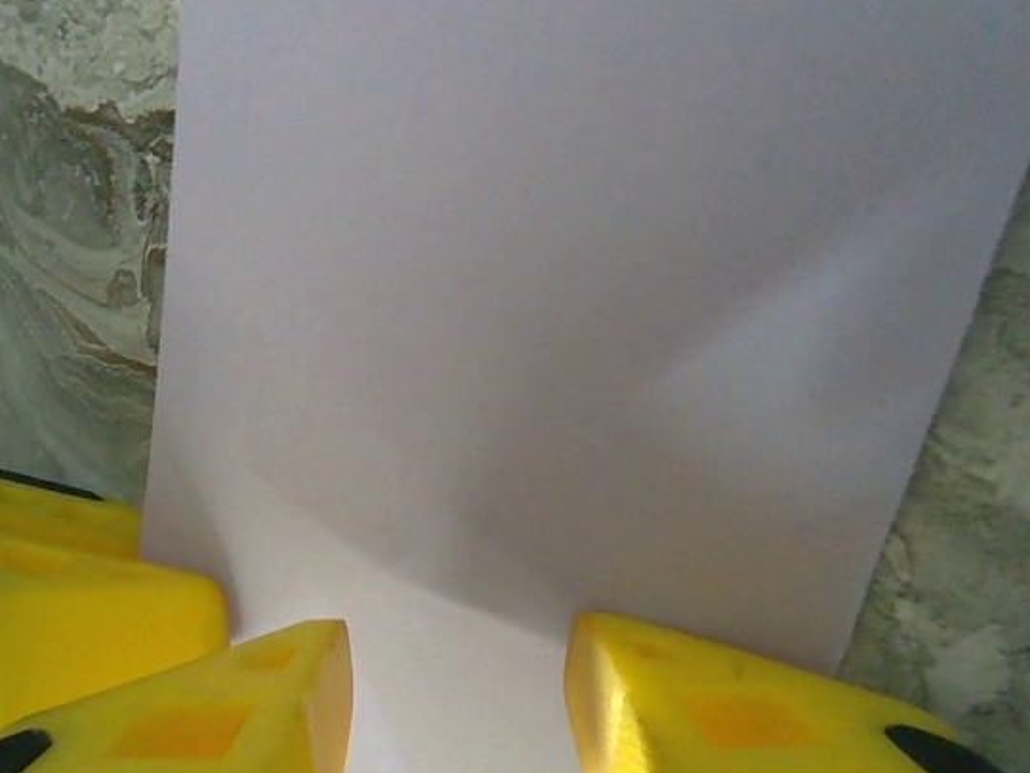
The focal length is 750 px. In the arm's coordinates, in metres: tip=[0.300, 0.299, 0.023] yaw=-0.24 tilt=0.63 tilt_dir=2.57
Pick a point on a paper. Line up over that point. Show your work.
Paper: pixel (586, 224)
Where the gripper would land: (497, 624)
Error right in the picture ≈ 0.012 m
Error up in the picture ≈ 0.052 m
Picture right, in the arm's axes = (cos(yaw), sin(yaw)) = (cos(-0.24), sin(-0.24)) = (0.971, -0.238)
Picture up, in the arm's axes = (-sin(yaw), cos(yaw)) = (0.238, 0.971)
Move = error right × picture right + error up × picture up = 0.012 × (0.971, -0.238) + 0.052 × (0.238, 0.971) = (0.024, 0.048) m
Goal = tip + move = (0.300, 0.299) + (0.024, 0.048) = (0.324, 0.347) m
Length of the move = √(0.024² + 0.048²) = 0.054 m
Lined up before moving (within 0.02 m)? 0.054 ≥ 0.02, so no
